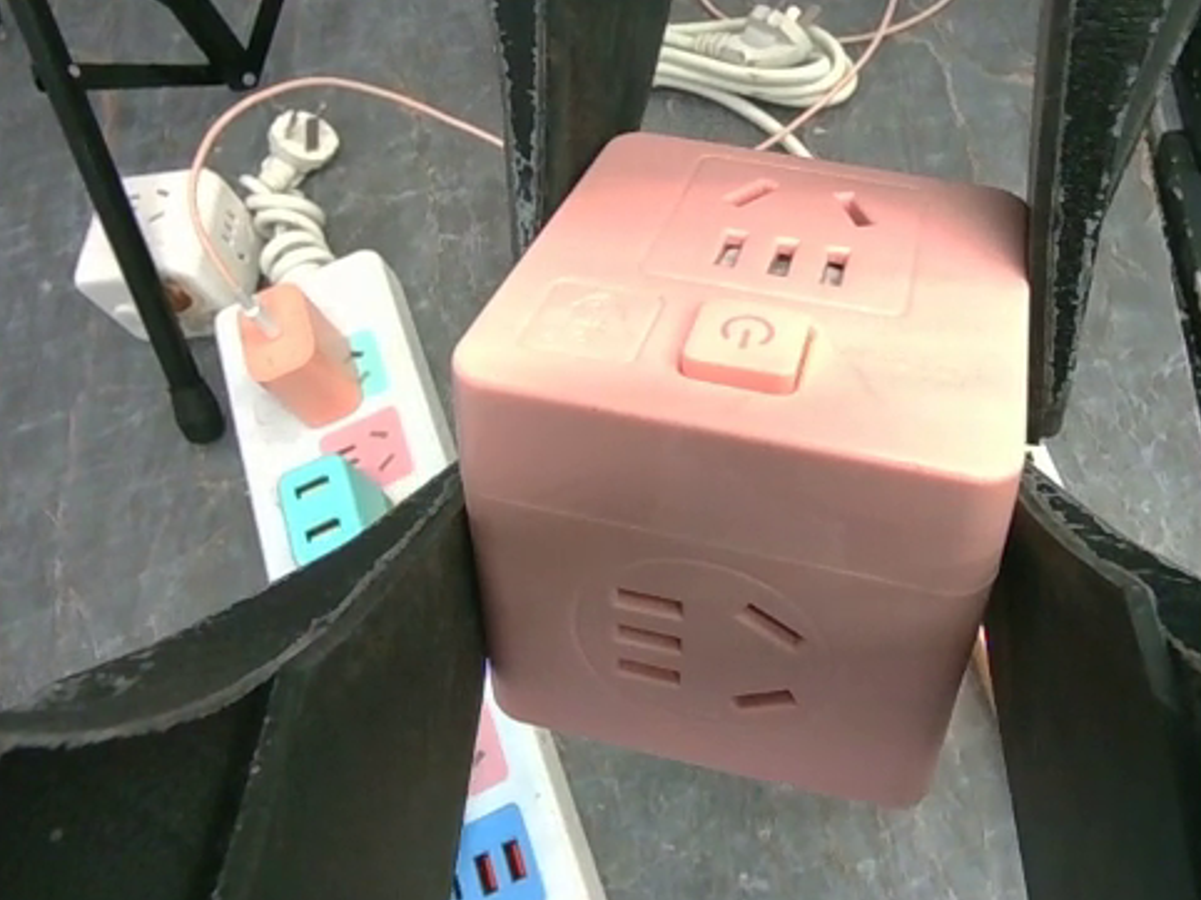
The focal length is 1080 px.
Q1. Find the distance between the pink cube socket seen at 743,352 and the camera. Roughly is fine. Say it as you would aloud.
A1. Eleven centimetres

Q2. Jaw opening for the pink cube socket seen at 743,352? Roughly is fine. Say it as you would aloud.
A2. Six centimetres

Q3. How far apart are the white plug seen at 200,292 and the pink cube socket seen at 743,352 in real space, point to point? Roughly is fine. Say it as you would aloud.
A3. Forty-four centimetres

